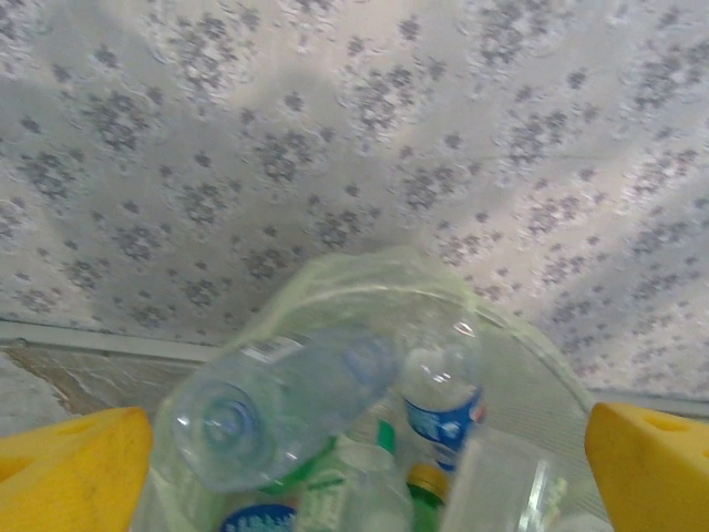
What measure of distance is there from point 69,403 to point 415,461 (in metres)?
0.364

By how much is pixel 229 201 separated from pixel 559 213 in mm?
280

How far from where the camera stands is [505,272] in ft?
1.431

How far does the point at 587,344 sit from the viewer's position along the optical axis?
0.556 m

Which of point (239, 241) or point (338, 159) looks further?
point (239, 241)

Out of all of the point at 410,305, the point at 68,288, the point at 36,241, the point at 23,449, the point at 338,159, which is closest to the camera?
the point at 23,449

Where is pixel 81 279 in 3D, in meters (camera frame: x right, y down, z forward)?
(-0.281, 0.013, 0.435)

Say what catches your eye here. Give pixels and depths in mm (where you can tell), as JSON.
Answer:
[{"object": "bottles", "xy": [278, 405]}, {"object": "blue label", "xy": [442, 413], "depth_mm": 283}]

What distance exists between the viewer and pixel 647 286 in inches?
18.08

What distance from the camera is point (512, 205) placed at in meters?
0.365

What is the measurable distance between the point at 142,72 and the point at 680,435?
1.033ft

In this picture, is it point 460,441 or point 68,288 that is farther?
point 68,288

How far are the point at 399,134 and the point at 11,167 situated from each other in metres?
0.294

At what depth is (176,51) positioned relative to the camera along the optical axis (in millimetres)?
262

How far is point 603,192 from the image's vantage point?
0.355 m

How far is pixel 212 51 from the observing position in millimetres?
263

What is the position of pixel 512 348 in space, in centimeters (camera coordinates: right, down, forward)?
(10.3, 5.5, 29.2)

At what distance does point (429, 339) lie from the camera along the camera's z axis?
302 millimetres
